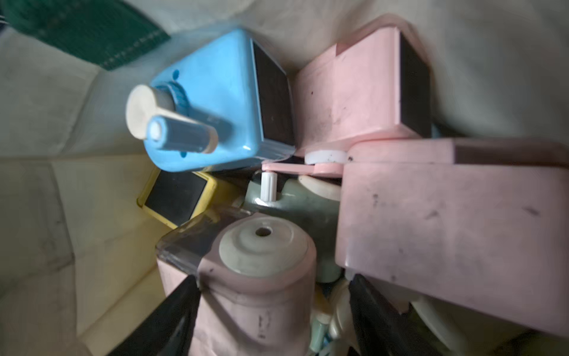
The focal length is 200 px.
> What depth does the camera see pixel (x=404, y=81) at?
Approximately 9.0 cm.
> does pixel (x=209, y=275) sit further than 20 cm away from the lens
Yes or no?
no
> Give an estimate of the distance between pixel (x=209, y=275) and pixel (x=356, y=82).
My estimate is 11.3 cm.
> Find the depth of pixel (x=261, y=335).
8.7 cm, roughly.
